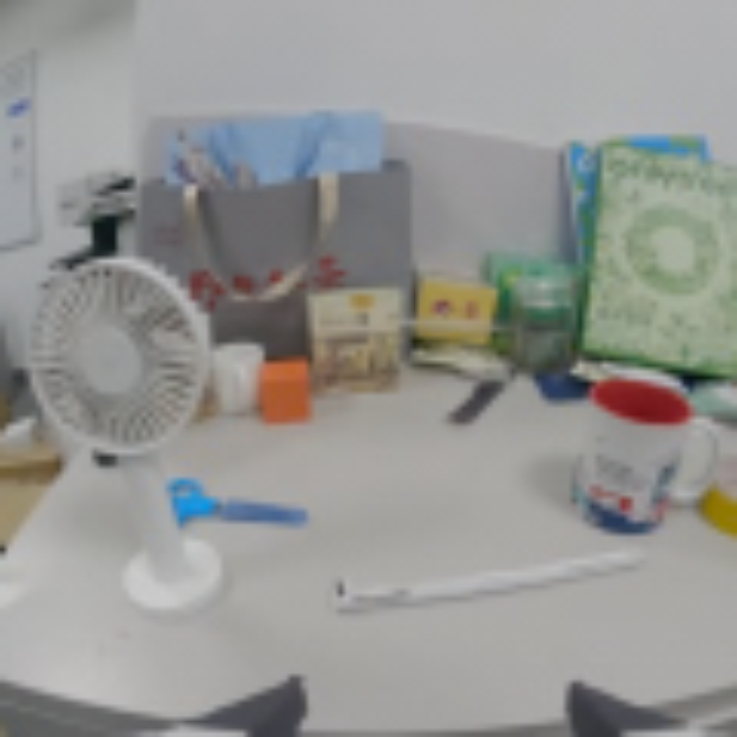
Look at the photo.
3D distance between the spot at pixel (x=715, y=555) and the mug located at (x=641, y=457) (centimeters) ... 10.6
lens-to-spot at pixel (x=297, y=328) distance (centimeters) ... 61.3
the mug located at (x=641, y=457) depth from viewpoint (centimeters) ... 33.3
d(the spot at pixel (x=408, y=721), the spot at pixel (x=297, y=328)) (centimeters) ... 45.4
